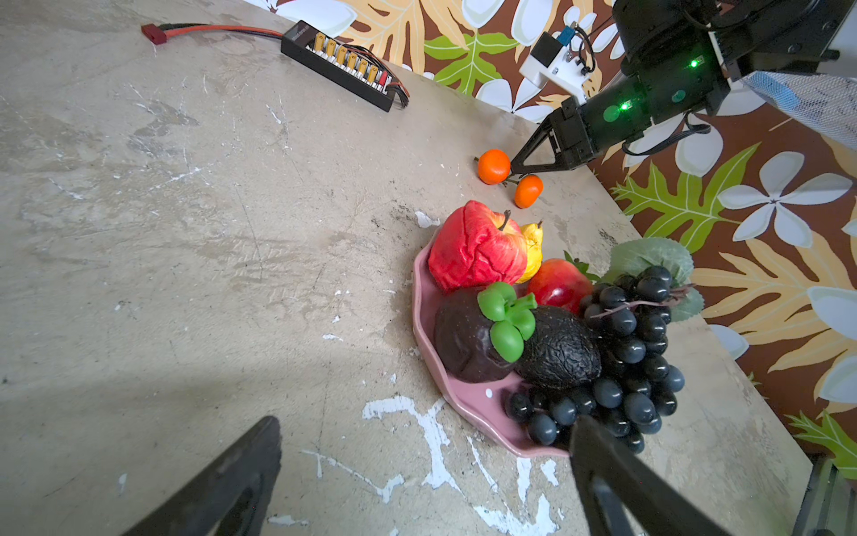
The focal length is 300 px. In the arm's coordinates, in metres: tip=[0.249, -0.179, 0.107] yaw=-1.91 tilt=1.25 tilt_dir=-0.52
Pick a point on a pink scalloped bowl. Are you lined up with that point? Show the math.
Pink scalloped bowl: at (471, 410)
Going straight down, the gripper lands at: (341, 482)
Offset right in the picture: about 0.069 m
Offset up in the picture: about 0.037 m
Picture right, in the arm's axes = (cos(yaw), sin(yaw)) = (cos(-1.91), sin(-1.91)) = (-0.333, -0.943)
Picture up, in the arm's axes = (-sin(yaw), cos(yaw)) = (0.943, -0.333)
Move = offset right * picture right + offset up * picture up = 0.069 * (-0.333, -0.943) + 0.037 * (0.943, -0.333) = (0.012, -0.077) m
Target = tip + move = (0.249, -0.179) + (0.012, -0.077) = (0.261, -0.256) m
Length of the move = sqrt(0.012^2 + (-0.077)^2) = 0.078 m
Lined up (within 0.02 m)? 0.078 >= 0.02, so no
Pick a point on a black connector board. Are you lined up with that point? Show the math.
Black connector board: at (308, 45)
Going straight down, the gripper lands at: (341, 482)
Offset right in the picture: about -0.126 m
Offset up in the picture: about 0.393 m
Picture right, in the arm's axes = (cos(yaw), sin(yaw)) = (cos(-1.91), sin(-1.91)) = (-0.333, -0.943)
Picture up, in the arm's axes = (-sin(yaw), cos(yaw)) = (0.943, -0.333)
Move = offset right * picture right + offset up * picture up = -0.126 * (-0.333, -0.943) + 0.393 * (0.943, -0.333) = (0.413, -0.012) m
Target = tip + move = (0.249, -0.179) + (0.413, -0.012) = (0.662, -0.191) m
Length of the move = sqrt(0.413^2 + (-0.012)^2) = 0.413 m
Lined up (within 0.02 m)? 0.413 >= 0.02, so no
